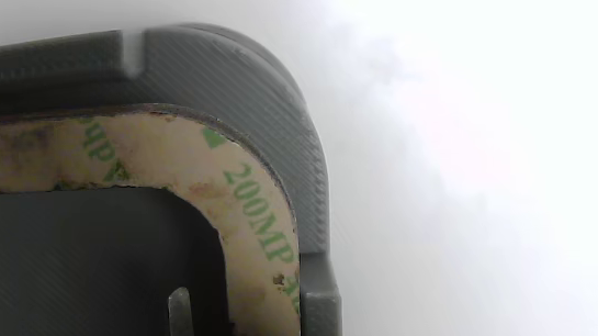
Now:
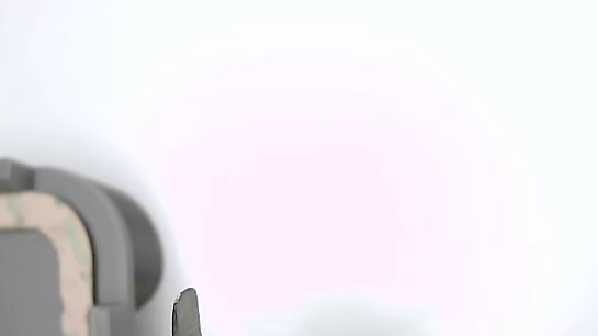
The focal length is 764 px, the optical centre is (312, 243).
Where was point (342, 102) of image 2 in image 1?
out of view
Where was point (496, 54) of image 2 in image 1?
out of view
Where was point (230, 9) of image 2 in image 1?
out of view
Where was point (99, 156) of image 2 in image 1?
out of view
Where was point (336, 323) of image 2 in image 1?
[533, 231]
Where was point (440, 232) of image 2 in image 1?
out of view
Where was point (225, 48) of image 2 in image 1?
out of view
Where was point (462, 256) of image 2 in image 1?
out of view
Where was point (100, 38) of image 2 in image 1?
out of view
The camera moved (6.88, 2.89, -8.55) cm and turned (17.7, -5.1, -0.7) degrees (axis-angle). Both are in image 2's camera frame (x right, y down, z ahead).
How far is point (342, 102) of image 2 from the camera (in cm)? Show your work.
Match in image 1: out of view, so can't triangulate
Depth by eye ≈ 26.9 cm
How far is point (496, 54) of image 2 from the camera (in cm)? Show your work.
Match in image 1: out of view, so can't triangulate
Depth by eye ≈ 26.6 cm
